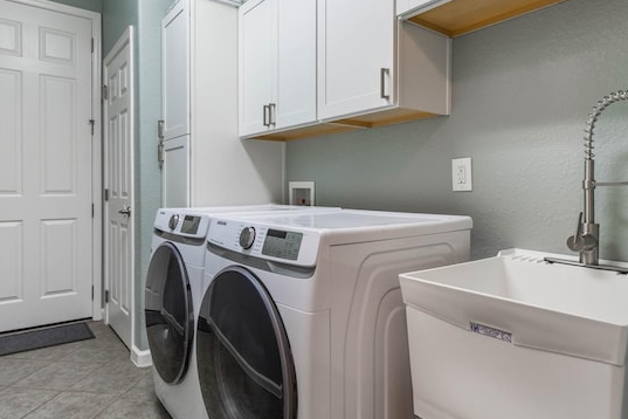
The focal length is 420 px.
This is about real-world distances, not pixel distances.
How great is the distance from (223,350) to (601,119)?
1313mm

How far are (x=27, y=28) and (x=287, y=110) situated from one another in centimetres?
240

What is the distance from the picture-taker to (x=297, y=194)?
2.44 meters

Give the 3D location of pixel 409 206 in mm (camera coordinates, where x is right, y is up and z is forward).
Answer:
(406, 13, 1752)

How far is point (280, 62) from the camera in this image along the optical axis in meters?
1.97

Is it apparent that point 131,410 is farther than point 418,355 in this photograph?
Yes

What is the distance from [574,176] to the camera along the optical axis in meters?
1.23

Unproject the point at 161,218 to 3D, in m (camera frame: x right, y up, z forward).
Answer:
(-0.68, -0.04, 1.89)

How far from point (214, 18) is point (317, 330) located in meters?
1.88

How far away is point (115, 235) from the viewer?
3.07 meters

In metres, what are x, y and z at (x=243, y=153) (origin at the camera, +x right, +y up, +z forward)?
(-0.40, 0.32, 2.38)

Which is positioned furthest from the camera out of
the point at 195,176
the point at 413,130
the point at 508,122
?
the point at 195,176

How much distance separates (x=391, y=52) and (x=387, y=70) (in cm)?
6

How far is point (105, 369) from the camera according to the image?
8.09ft

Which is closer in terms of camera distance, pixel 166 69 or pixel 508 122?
pixel 508 122

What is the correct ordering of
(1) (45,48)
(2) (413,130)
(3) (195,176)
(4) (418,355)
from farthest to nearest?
1. (1) (45,48)
2. (3) (195,176)
3. (2) (413,130)
4. (4) (418,355)

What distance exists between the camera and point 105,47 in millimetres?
3201

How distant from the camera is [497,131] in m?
1.43

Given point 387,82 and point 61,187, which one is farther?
point 61,187

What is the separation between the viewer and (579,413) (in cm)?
73

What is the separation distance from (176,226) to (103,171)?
6.52ft

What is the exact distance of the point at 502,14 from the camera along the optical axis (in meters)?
1.36

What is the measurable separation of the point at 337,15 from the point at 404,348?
1.24 meters
